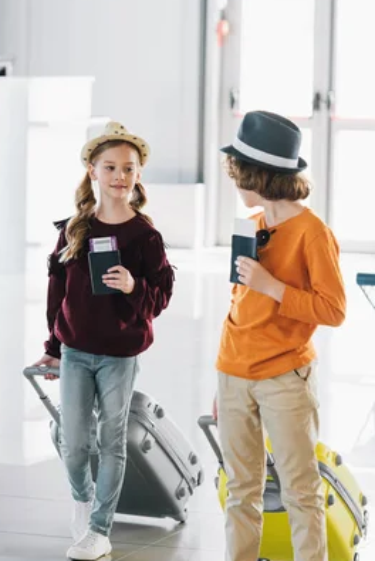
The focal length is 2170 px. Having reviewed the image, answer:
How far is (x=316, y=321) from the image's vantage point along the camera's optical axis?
213 inches

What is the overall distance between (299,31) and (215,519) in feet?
61.1

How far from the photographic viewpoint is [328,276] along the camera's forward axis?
214 inches

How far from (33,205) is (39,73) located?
5.30 m

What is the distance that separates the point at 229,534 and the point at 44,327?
30.5ft

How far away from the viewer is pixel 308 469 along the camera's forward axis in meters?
5.50

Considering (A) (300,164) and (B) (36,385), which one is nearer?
(A) (300,164)

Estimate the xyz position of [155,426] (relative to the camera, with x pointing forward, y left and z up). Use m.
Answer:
(7.04, 0.10, -0.47)

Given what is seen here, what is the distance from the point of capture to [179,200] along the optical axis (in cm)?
2469

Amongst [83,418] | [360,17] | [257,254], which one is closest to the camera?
[257,254]

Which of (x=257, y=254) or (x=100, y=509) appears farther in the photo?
(x=100, y=509)

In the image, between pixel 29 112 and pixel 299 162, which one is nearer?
pixel 299 162

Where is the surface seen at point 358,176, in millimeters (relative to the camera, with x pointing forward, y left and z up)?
(25401, -1999, 1211)

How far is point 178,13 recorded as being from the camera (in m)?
25.4

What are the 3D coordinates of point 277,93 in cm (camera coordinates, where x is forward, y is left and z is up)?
(2567, -106, 221)

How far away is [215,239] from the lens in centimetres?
2556

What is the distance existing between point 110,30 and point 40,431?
16379mm

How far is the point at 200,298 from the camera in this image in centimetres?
1759

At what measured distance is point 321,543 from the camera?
5.55 m

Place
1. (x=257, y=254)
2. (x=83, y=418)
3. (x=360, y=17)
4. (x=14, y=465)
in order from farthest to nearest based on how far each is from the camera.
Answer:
(x=360, y=17)
(x=14, y=465)
(x=83, y=418)
(x=257, y=254)

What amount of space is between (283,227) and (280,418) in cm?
48

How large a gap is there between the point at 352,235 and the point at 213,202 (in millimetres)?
1693

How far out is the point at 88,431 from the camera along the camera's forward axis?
6.55 meters
